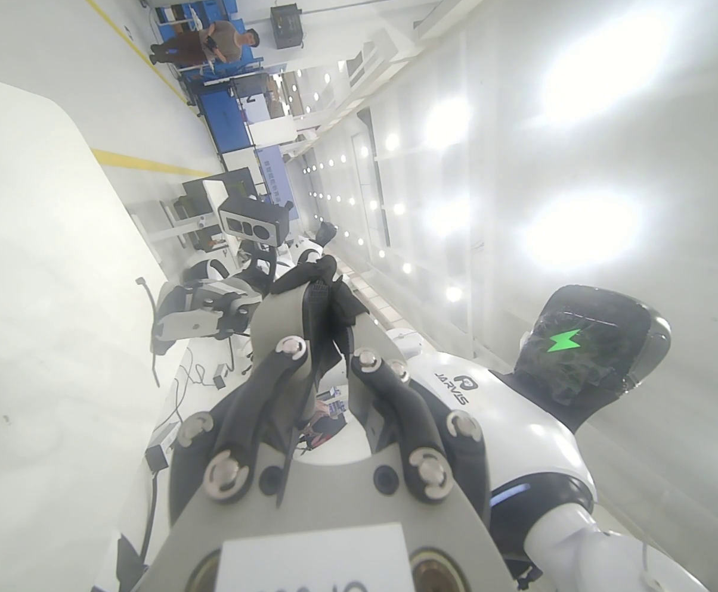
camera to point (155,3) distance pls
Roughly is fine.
397 centimetres, roughly.

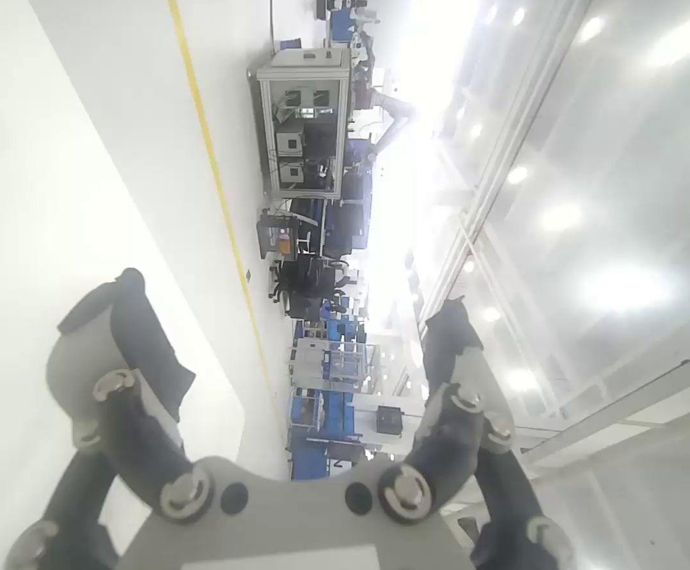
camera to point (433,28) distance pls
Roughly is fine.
831 centimetres, roughly.

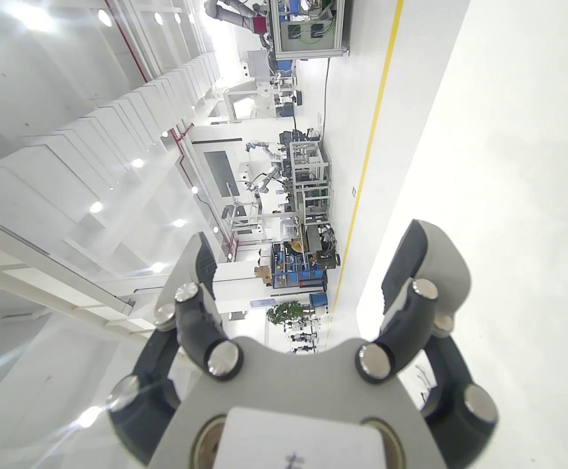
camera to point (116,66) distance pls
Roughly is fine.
525 centimetres, roughly.

